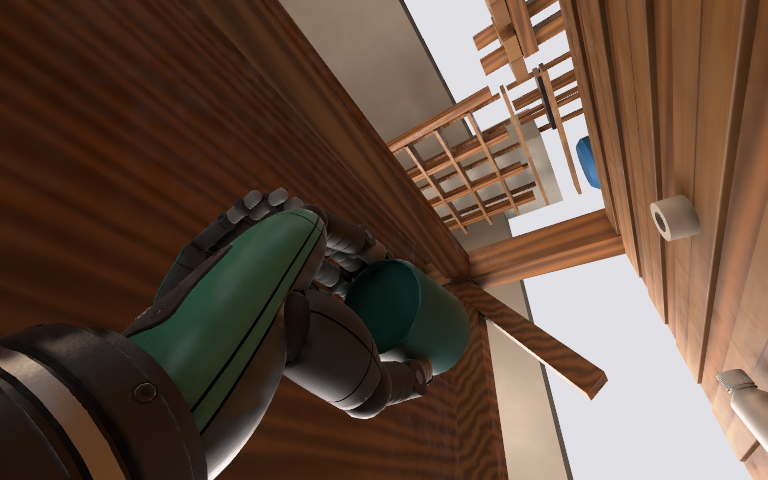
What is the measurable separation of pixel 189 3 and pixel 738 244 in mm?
1004

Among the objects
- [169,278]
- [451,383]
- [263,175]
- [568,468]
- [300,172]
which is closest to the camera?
[169,278]

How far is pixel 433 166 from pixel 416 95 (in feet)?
2.74

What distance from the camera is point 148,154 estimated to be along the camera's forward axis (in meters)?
0.49

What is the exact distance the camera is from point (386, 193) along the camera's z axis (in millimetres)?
878

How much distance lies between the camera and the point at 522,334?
35.90 inches

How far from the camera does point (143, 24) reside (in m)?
0.56

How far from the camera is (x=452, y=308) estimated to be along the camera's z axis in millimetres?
185

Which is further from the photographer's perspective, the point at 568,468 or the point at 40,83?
the point at 568,468

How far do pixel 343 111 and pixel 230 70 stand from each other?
0.28 metres

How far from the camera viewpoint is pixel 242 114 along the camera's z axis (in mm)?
691

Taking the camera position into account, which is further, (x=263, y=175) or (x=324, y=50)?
(x=324, y=50)

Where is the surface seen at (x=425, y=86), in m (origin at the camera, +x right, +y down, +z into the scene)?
(0.426, -1.575, 3.149)

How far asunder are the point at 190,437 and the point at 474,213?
3.62 metres

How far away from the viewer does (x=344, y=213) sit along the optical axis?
90.1 cm

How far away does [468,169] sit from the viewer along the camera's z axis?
3216 mm

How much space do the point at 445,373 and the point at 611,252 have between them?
2.216ft

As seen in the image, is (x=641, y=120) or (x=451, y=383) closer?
(x=641, y=120)

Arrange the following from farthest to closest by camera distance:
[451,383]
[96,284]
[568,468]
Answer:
[568,468], [451,383], [96,284]

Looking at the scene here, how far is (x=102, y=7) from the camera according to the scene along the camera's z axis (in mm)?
507

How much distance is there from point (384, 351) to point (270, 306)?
87 millimetres

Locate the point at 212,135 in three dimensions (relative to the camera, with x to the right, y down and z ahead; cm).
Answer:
(-33.8, -20.6, 60.6)

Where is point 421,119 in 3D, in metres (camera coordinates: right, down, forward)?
(0.418, -1.343, 3.420)
